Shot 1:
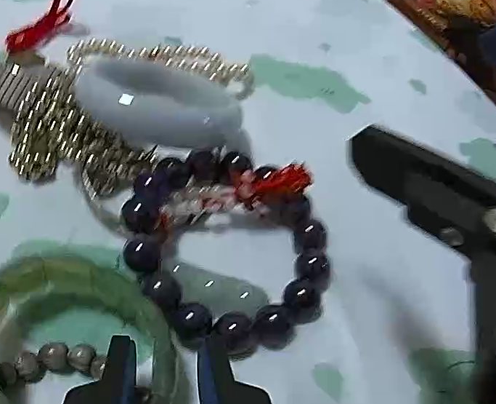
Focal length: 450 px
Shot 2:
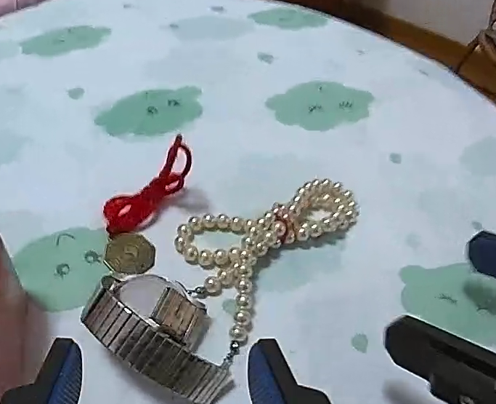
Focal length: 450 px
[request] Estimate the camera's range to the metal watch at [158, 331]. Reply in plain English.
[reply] It's roughly 5.7 inches from the lens.
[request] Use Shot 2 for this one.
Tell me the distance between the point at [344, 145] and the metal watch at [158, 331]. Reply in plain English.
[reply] Roughly 6.3 inches.
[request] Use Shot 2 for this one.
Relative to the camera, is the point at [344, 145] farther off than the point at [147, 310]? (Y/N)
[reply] Y
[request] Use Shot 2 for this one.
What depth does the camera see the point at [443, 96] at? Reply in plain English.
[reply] I'd say 11.8 inches.
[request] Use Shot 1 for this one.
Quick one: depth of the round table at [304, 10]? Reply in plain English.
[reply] I'd say 11.8 inches.
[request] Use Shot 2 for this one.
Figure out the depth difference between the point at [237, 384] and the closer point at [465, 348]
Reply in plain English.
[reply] The point at [237, 384] is farther by 1.7 inches.
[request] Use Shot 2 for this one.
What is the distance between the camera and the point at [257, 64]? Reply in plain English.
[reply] The depth is 12.0 inches.
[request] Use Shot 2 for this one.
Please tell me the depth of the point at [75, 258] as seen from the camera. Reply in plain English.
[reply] Roughly 7.5 inches from the viewpoint.
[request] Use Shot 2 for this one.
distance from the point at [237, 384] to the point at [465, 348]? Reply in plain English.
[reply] Close to 3.4 inches.
